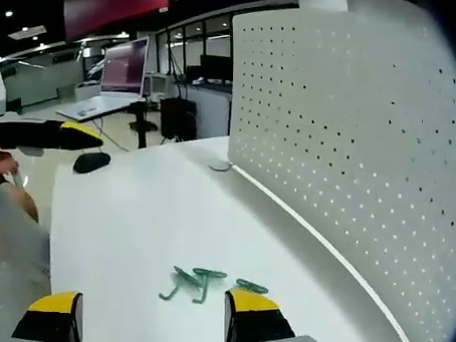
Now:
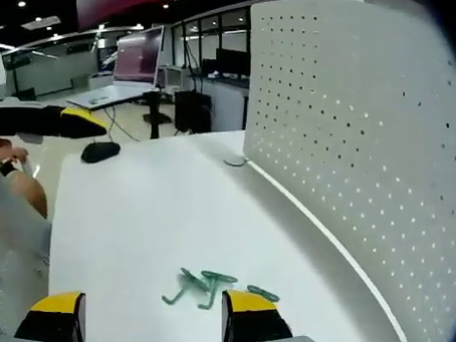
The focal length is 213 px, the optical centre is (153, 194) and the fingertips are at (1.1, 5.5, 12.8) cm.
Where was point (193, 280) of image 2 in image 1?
[186, 277]
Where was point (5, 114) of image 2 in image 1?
[7, 129]
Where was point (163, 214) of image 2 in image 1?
[154, 219]
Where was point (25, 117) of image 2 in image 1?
[26, 132]
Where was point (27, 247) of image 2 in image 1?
[25, 256]
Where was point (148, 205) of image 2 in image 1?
[140, 211]
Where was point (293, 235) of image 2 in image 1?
[279, 233]
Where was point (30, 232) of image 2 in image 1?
[28, 241]
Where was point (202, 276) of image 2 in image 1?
[194, 273]
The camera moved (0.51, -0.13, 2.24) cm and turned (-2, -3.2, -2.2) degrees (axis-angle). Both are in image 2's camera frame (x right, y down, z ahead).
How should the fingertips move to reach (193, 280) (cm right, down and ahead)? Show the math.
Same point in image 1: (186, 277)
Lens distortion: small
Without the rotation = (186, 277) rotated by (2, 3.2, 2.2) degrees = (195, 271)
Shift in y = 271 − 280 = -9 px, too small to triangulate
Depth by eye ≈ 22.4 cm
Right of the camera ≈ 4.5 cm
Down from the camera ≈ 9.7 cm
From the fingertips = (right, down, depth) − fingertips = (4.5, 9.7, 22.4) − (1.1, 5.5, 12.8) = (3.4, 4.2, 9.6) cm
Is that point where the fingertips would close? no
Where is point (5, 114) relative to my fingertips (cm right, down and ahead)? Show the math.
Same point in image 1: (7, 129)
Lens distortion: too large to triangulate
Depth by eye ≈ 16.9 cm
Right of the camera ≈ -15.3 cm
Down from the camera ≈ -8.3 cm
From the fingertips = (right, down, depth) − fingertips = (-15.3, -8.3, 16.9) − (1.1, 5.5, 12.8) = (-16.4, -13.8, 4.1) cm
Is that point where the fingertips would close? no
